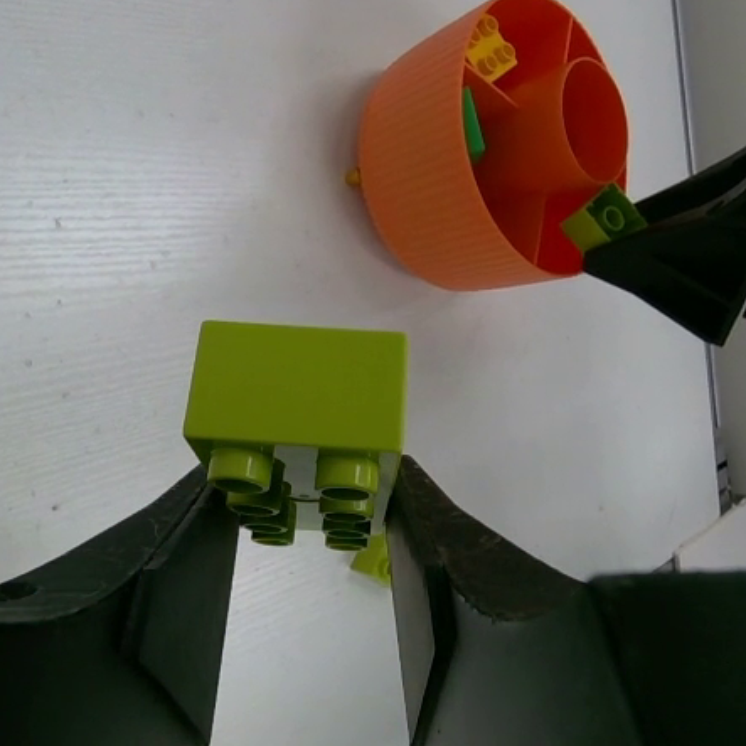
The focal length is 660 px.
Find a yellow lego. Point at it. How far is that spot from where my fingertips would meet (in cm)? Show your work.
Where the fingertips would meet: pixel (308, 467), depth ≈ 14.9 cm
Yellow lego: pixel (492, 56), depth ≈ 33.2 cm
Ahead = object depth − fingertip depth = 33.2 − 14.9 = 18.3 cm
Right of the fingertips ≈ 8.6 cm
Down from the fingertips ≈ -18.8 cm
Straight-line distance = √(ahead² + right² + down²) = √(18.3² + 8.6² + (-18.8)²) = 27.6 cm
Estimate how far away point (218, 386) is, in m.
0.094
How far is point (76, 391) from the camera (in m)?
0.288
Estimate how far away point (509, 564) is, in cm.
8.3
